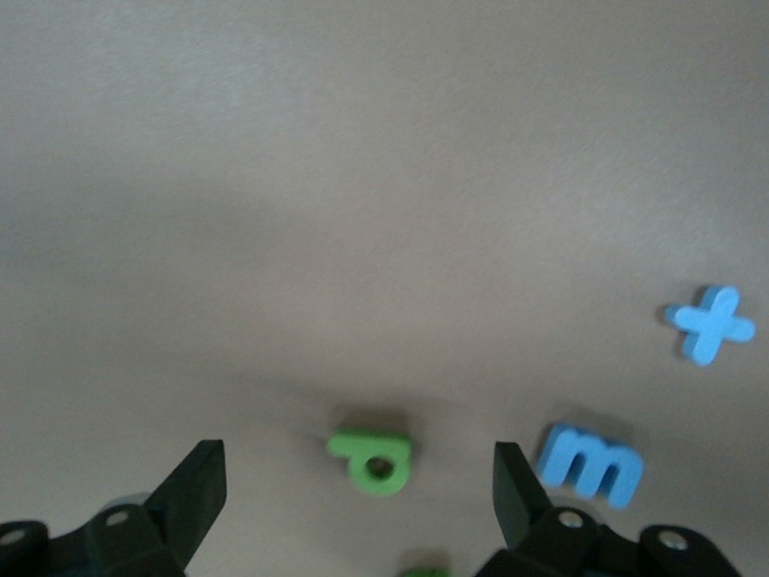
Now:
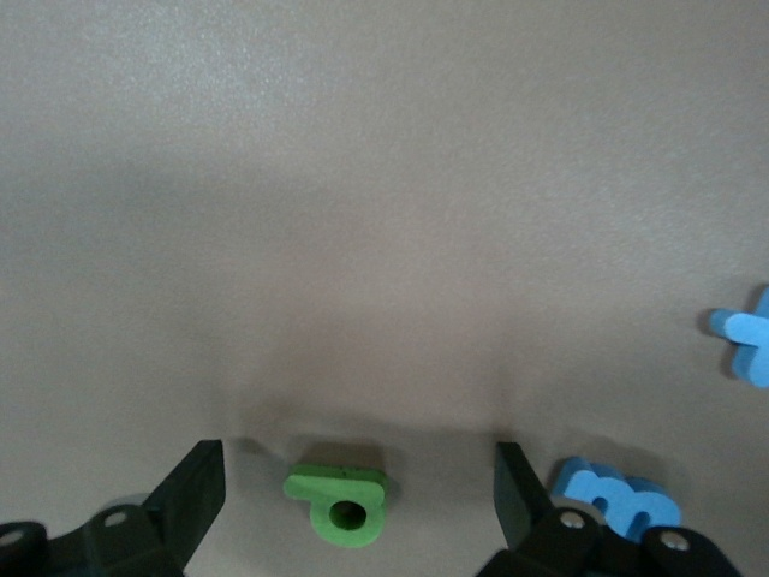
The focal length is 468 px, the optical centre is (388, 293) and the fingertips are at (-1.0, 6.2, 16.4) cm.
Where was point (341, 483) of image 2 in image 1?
[374, 442]
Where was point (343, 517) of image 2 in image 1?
[375, 471]
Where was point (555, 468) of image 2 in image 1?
[545, 430]
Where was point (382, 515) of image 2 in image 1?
[407, 468]
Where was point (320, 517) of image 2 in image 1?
[356, 471]
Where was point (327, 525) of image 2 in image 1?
[361, 478]
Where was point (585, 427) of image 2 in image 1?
[569, 398]
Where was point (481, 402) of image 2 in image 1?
[485, 379]
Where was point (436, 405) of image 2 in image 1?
[448, 382]
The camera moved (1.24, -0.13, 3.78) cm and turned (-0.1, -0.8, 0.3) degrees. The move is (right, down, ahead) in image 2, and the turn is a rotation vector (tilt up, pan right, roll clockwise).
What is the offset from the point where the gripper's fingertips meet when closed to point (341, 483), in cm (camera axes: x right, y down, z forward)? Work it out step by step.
Same point in image 1: (374, 442)
Lens distortion: small
Without the rotation = (374, 442) rotated by (0.1, 0.8, -0.3) degrees = (381, 441)
Parallax in y = 441 - 483 = -42 px
Pixels from centre = 441 - 293 = 148 px
Depth = (focal length × move down - pixels from centre × move ahead) / parallax = (468 × (-0.13) - 148 × 3.78) / (-42) = (-60.84 - 559.44) / (-42) = -620.28 / (-42) = 14.8 cm
Right of the camera = (x - centre x) × depth / focal length = (341 - 388) × 14.8 / 468 = -1.5 cm
Down from the camera = (y - centre y) × depth / focal length = (483 - 293) × 14.8 / 468 = 6.0 cm
From the fingertips = (right, down, depth) - fingertips = (-1.5, 6.0, 14.8) - (-1.0, 6.2, 16.4) = (-0.5, -0.2, -1.6) cm
Between the fingers? yes
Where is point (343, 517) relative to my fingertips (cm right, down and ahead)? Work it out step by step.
Same point in image 1: (375, 471)
Lens distortion: small
Without the rotation = (375, 471) rotated by (0.1, 0.8, -0.3) degrees = (382, 470)
Parallax in y = 470 - 517 = -47 px
Pixels from centre = 470 - 293 = 177 px
Depth = (focal length × move down - pixels from centre × move ahead) / parallax = (468 × (-0.13) - 177 × 3.78) / (-47) = (-60.84 - 669.06) / (-47) = -729.9 / (-47) = 15.5 cm
Right of the camera = (x - centre x) × depth / focal length = (343 - 388) × 15.5 / 468 = -1.5 cm
Down from the camera = (y - centre y) × depth / focal length = (517 - 293) × 15.5 / 468 = 7.4 cm
From the fingertips = (right, down, depth) - fingertips = (-1.5, 7.4, 15.5) - (-1.0, 6.2, 16.4) = (-0.5, 1.2, -0.9) cm
Between the fingers? maybe
